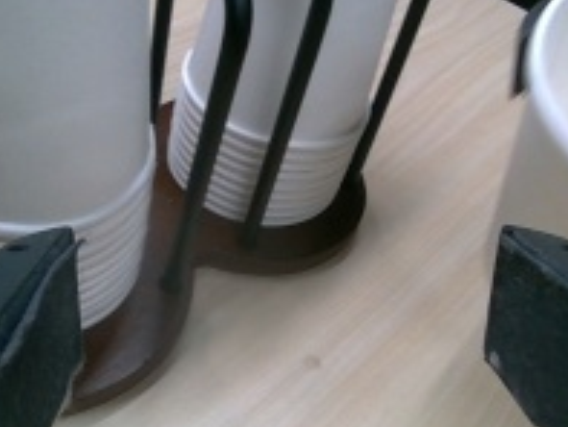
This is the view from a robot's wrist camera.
> Which one is closer to the lens, the surface at [335, 295] or the surface at [399, 191], in this image?
I'd say the surface at [335, 295].
> What distance separates the surface at [96, 313] from the camera, in centimetres?
The surface at [96, 313] sits about 19.5 cm away.
> Calculate the distance from the surface at [96, 313] to the surface at [335, 295]. Use centimetres.
Just about 9.9 cm.
> please estimate depth for the surface at [73, 223]
Use centimetres.
It's 16.2 cm away.
> Work out how far the surface at [353, 171] is from the surface at [353, 376]. Use centimetres.
9.3 cm or so.
> Need to know the nearer one: the surface at [353, 171] or the surface at [275, 108].
I'd say the surface at [275, 108].
> What distance is the surface at [353, 376] from the camera at, in centimetres?
Around 22.8 cm.
